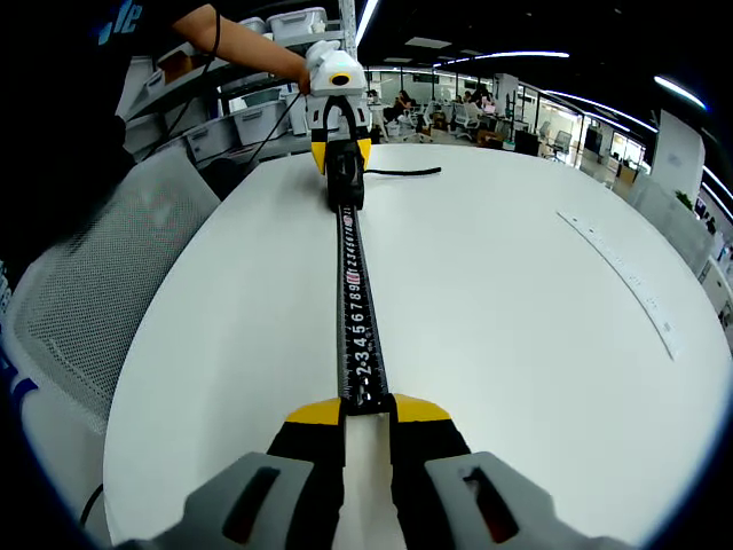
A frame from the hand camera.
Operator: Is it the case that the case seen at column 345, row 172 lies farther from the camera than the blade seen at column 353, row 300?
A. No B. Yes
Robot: B.
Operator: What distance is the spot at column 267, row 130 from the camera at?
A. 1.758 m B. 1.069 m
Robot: B.
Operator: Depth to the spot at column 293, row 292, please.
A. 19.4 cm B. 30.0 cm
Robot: A.
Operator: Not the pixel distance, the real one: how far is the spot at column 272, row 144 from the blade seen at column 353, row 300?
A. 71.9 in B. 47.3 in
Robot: B.
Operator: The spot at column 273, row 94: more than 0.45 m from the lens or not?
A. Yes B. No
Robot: A.
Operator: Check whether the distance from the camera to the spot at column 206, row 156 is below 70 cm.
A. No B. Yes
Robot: A.
